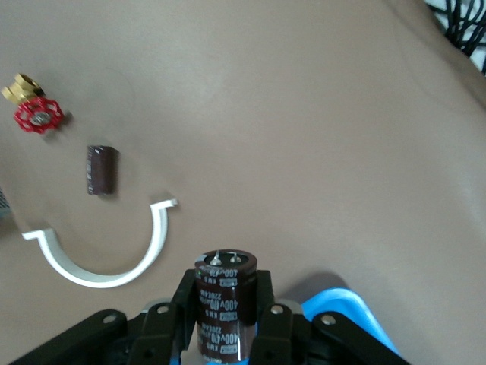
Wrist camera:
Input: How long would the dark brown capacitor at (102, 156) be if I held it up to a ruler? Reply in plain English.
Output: In real life, the dark brown capacitor at (102, 156) is about 2.4 in long.
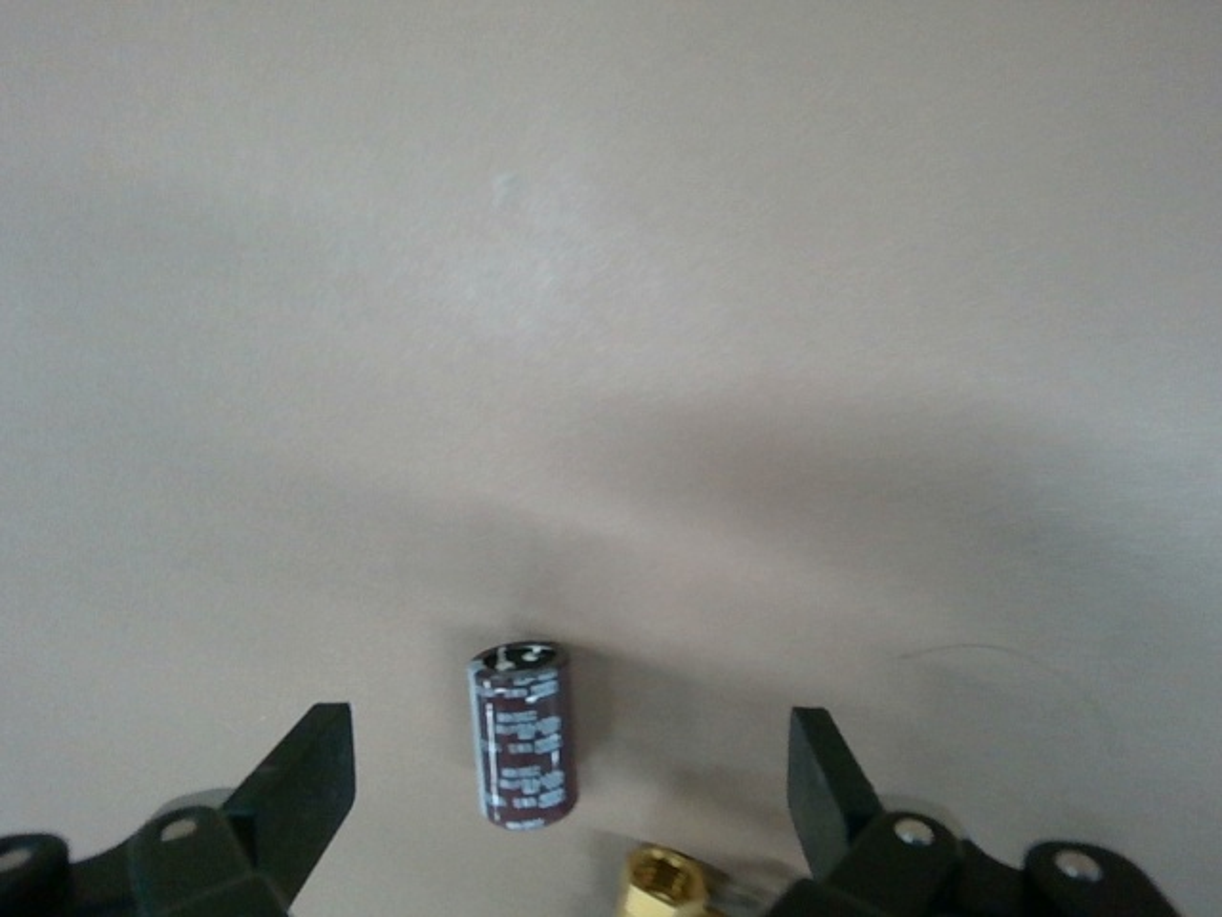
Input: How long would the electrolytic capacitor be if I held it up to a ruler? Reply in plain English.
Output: In real life, the electrolytic capacitor is about 2.0 in long.
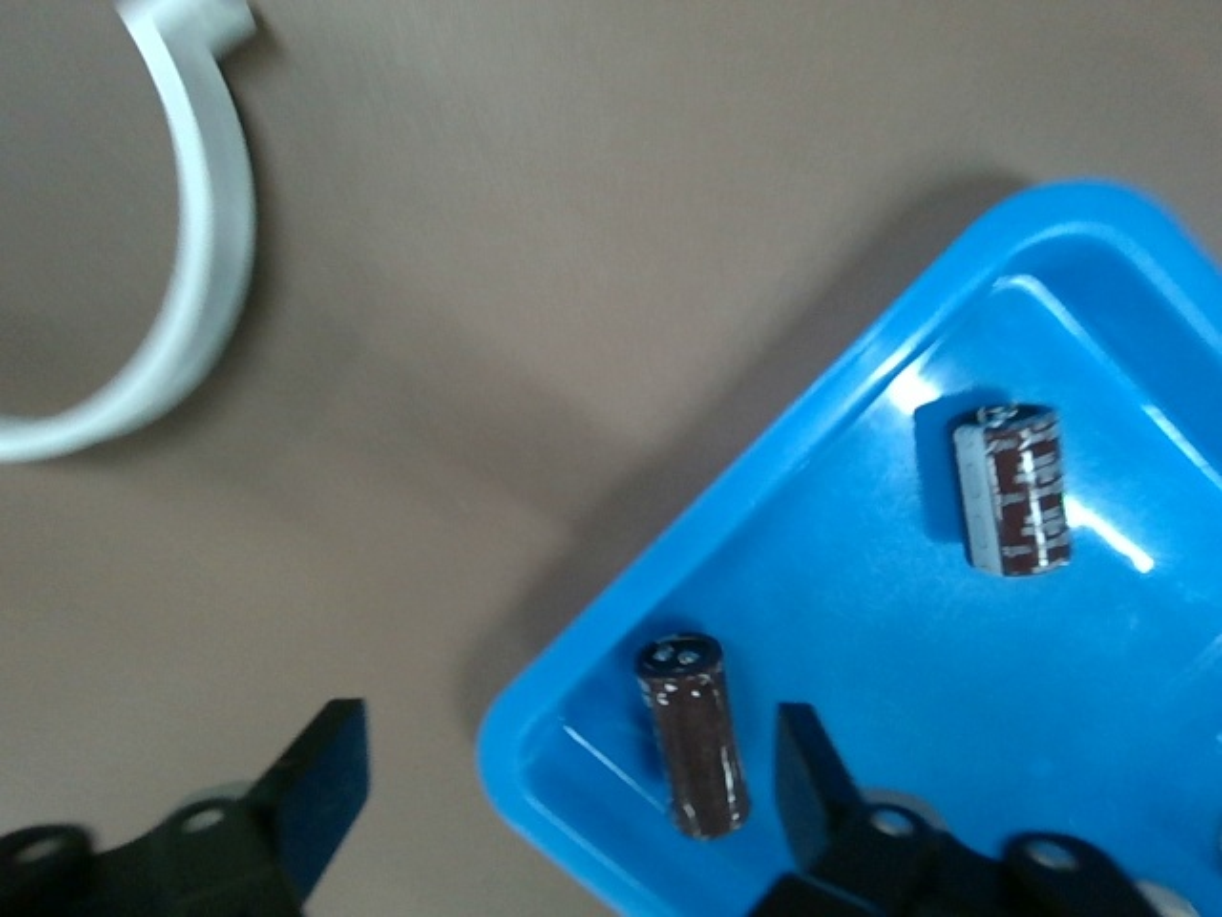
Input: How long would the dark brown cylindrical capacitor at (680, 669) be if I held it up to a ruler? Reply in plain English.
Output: In real life, the dark brown cylindrical capacitor at (680, 669) is about 2.6 in long.
